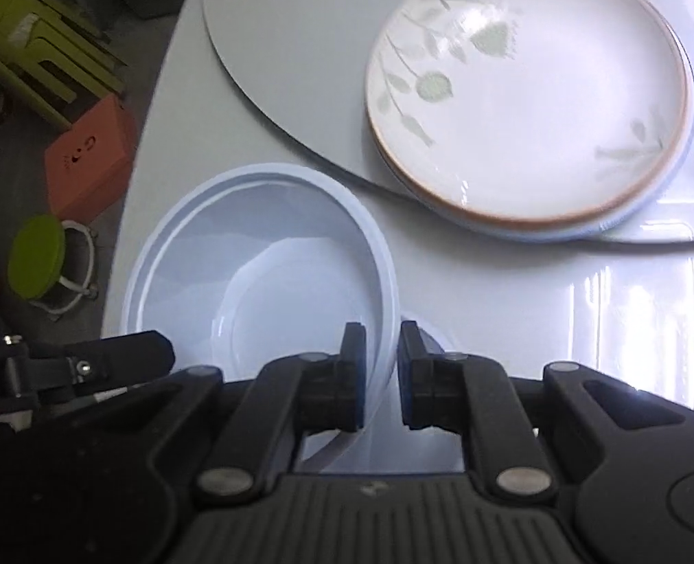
Operator: From the camera's point of view, is the spot at 614,97 more than 6 in away?
[A] Yes
[B] No
Robot: [A] Yes
Operator: Tell me the distance from the camera to the spot at 2,372.
[A] 7.3 in
[B] 4.5 in
Robot: [B] 4.5 in
Operator: Please tell me the depth of the spot at 88,12 as seen from the camera.
[A] 62.0 in
[B] 136.3 in
Robot: [A] 62.0 in
Operator: Depth of the spot at 655,342 from the viewer?
[A] 17.3 in
[B] 10.1 in
Robot: [B] 10.1 in
Operator: Report the depth value at the spot at 88,187.
[A] 53.9 in
[B] 12.5 in
[C] 25.9 in
[D] 112.2 in
Robot: [A] 53.9 in
Operator: How far apart, point to point, are the spot at 88,187 and the spot at 149,91?
[A] 10.6 in
[B] 16.2 in
Robot: [B] 16.2 in
